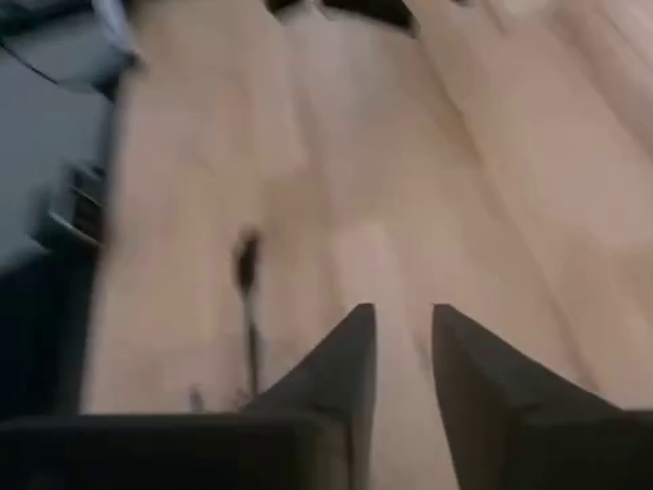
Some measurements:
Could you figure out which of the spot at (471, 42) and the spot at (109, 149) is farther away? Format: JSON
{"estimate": "spot at (109, 149)"}
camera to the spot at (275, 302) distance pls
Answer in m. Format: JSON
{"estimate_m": 0.333}
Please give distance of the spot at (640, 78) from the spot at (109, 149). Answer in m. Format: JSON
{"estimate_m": 0.511}
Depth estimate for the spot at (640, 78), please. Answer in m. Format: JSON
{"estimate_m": 0.344}
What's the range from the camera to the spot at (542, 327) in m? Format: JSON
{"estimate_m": 0.268}
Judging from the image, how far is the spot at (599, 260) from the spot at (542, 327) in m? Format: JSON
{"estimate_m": 0.062}
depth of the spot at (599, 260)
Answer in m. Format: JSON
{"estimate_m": 0.279}
